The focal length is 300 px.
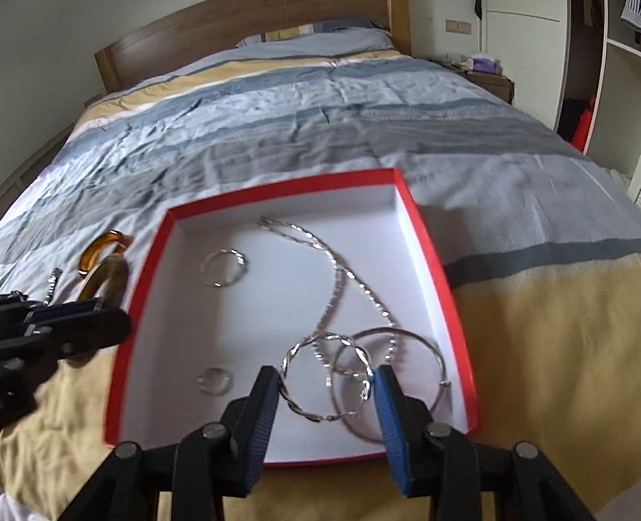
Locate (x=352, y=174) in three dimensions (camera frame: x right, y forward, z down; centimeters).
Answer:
(2.5, 24.2, -7.1)

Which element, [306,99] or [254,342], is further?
[306,99]

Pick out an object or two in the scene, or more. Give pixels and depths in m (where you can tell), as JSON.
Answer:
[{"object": "silver chain", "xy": [340, 280]}, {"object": "amber bangle", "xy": [100, 247]}, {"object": "small silver hoop", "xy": [224, 267]}, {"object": "red-rimmed box", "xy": [281, 188], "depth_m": 0.249}, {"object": "clear ring", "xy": [214, 381]}, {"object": "brownish translucent bangle", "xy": [106, 271]}]

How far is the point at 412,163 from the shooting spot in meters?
0.321

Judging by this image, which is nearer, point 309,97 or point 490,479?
point 490,479

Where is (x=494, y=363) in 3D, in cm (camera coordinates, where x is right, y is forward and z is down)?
(10.3, 15.0, 5.8)

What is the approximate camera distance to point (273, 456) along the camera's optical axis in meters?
0.140

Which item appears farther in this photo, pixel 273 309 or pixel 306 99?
pixel 306 99

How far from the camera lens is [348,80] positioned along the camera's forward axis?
28.50 inches

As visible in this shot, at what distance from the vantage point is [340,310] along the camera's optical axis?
0.656 ft

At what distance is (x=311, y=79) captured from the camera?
0.775 metres

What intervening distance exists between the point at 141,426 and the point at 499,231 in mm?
309

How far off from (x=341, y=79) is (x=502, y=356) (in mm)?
806

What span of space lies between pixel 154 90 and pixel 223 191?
1.287 meters

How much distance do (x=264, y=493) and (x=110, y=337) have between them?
11.0 centimetres

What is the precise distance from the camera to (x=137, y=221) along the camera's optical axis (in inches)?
13.12

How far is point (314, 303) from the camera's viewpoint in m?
0.207

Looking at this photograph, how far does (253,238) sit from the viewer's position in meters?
0.259
